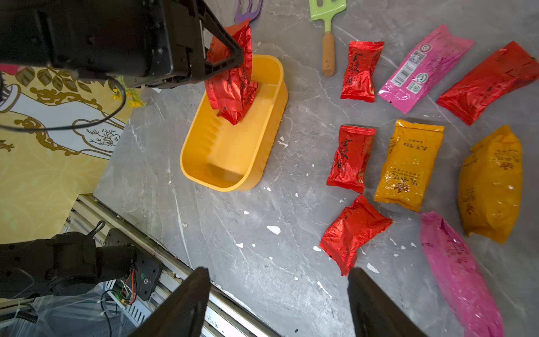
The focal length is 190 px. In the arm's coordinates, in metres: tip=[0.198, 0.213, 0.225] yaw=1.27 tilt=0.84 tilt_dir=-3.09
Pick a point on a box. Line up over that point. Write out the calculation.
Box: at (233, 163)
Going straight down, the gripper lands at: (325, 250)
Gap right in the picture ≈ -0.175 m
Gap up in the picture ≈ 0.149 m
Picture right, in the arm's axes = (cos(yaw), sin(yaw)) = (cos(1.27), sin(1.27)) = (0.296, 0.955)
Picture up, in the arm's axes = (-sin(yaw), cos(yaw)) = (-0.955, 0.296)
Move = gap right · picture right + gap up · picture up = -0.175 · (0.296, 0.955) + 0.149 · (-0.955, 0.296) = (-0.194, -0.123) m
New position = tip + move = (0.198, 0.213) + (-0.194, -0.123) = (0.004, 0.090) m
Distance to move = √((-0.194)² + (-0.123)²) = 0.230 m
Lined up to begin with (within 0.02 m)? 0.230 ≥ 0.02, so no
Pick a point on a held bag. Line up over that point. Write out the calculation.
Held bag: at (233, 84)
Going straight down, the gripper lands at: (325, 250)
Gap right in the picture ≈ -0.078 m
Gap up in the picture ≈ 0.180 m
Picture right, in the arm's axes = (cos(yaw), sin(yaw)) = (cos(1.27), sin(1.27)) = (0.296, 0.955)
Picture up, in the arm's axes = (-sin(yaw), cos(yaw)) = (-0.955, 0.296)
Move = gap right · picture right + gap up · picture up = -0.078 · (0.296, 0.955) + 0.180 · (-0.955, 0.296) = (-0.195, -0.021) m
New position = tip + move = (0.198, 0.213) + (-0.195, -0.021) = (0.003, 0.192) m
Distance to move = √((-0.195)² + (-0.021)²) = 0.196 m
Lined up to begin with (within 0.02 m)? 0.196 ≥ 0.02, so no
